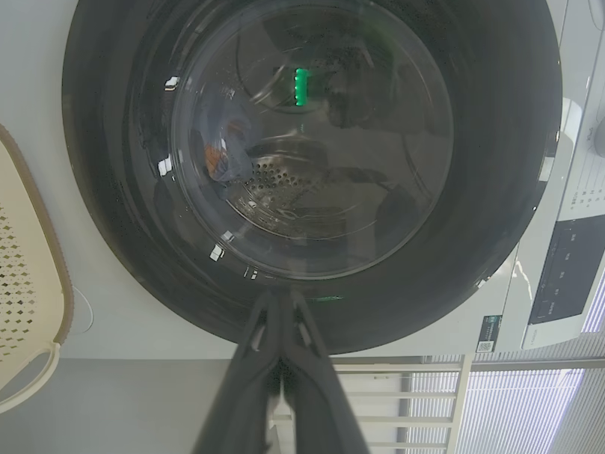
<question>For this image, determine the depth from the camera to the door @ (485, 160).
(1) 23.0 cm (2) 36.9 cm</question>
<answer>2</answer>
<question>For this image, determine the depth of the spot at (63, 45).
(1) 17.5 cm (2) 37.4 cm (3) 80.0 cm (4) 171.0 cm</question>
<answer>2</answer>
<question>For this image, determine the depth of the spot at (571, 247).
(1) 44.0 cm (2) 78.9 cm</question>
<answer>1</answer>
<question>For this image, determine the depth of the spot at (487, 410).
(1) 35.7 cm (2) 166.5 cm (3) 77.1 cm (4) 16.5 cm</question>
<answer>3</answer>
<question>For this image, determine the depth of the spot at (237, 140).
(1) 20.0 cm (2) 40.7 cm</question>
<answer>2</answer>
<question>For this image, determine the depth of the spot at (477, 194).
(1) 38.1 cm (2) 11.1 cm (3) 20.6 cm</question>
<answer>1</answer>
